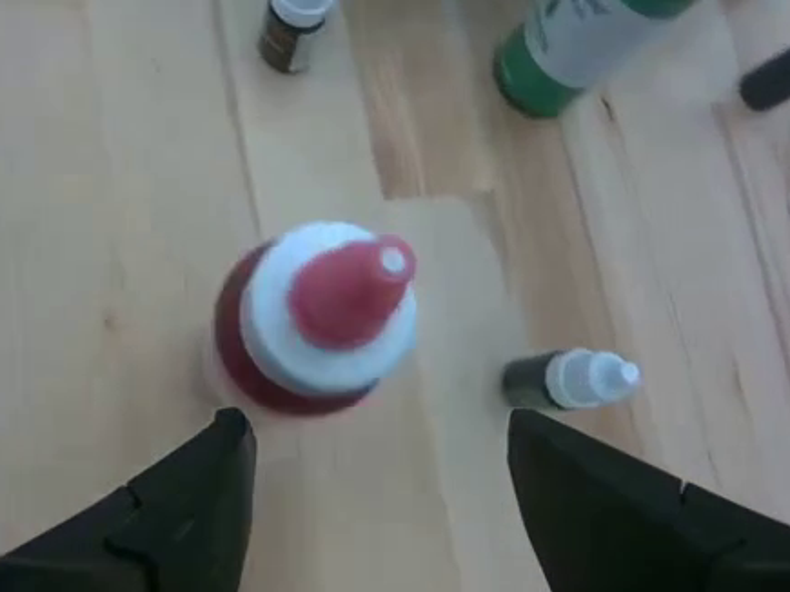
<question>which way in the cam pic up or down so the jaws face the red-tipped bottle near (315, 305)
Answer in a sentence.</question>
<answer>For the jaws to point directly at the red-tipped bottle near (315, 305), the camera frame direction is up.</answer>
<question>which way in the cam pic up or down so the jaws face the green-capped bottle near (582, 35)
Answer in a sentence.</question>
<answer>For the jaws to point directly at the green-capped bottle near (582, 35), the camera frame direction is up.</answer>
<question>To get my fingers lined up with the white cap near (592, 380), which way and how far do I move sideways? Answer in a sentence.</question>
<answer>Measured left/right from the fingertips, the white cap near (592, 380) sits 64 millimetres to the right.</answer>
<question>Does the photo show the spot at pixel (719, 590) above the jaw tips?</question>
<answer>No.</answer>
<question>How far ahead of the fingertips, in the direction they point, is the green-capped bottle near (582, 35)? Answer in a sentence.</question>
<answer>Moving straight along its axis, the tool tip reaches the level of the green-capped bottle near (582, 35) after 107 millimetres.</answer>
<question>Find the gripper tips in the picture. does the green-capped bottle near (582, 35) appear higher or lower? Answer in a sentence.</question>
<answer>The green-capped bottle near (582, 35) is higher in the picture.</answer>
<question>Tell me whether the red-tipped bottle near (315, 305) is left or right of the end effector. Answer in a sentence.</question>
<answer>To bring the tool in line with the red-tipped bottle near (315, 305), nudge it left.</answer>
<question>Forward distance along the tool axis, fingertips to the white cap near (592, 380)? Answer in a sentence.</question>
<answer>In the pointing direction, the distance still to close between the jaws and the white cap near (592, 380) is 53 millimetres.</answer>
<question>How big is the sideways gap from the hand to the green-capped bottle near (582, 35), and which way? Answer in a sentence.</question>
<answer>The TCP must translate sideways to align with the green-capped bottle near (582, 35), by 68 millimetres to the right.</answer>
